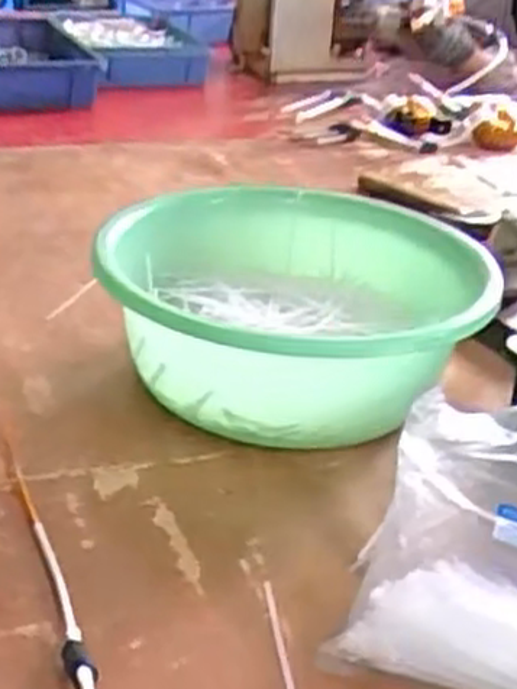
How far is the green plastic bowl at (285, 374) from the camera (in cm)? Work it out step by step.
Opposite edges: (93, 274), (502, 294)
True size ≈ 33.3 cm
Size in pixels = sqrt((502 - 93)^2 + (294 - 274)^2) = 409 px
Focal length ≈ 1050 px
Depth = focal length * true size / size in pixels = 1050 * 33.3 / 409 = 85.5 cm
